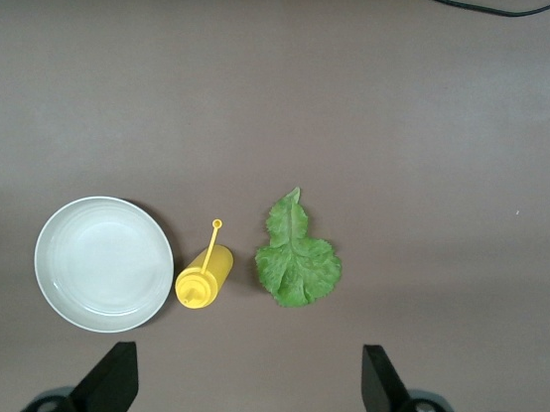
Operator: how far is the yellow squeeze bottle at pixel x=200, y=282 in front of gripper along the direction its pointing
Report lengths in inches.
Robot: around 9.6 inches
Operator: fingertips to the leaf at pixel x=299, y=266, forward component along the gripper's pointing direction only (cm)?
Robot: around 37.6 centimetres
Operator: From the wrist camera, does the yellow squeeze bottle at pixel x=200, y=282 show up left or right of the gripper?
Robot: left
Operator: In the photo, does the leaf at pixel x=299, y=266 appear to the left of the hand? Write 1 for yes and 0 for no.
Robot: 0
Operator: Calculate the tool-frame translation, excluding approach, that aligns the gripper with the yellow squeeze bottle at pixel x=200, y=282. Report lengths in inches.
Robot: 2.8 inches left, 1.7 inches down
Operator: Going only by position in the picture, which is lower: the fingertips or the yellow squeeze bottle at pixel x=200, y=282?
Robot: the fingertips
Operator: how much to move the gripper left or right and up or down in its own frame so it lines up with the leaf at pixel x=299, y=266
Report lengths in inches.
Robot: 1.7 inches right, 2.3 inches down
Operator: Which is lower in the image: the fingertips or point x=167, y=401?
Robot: point x=167, y=401
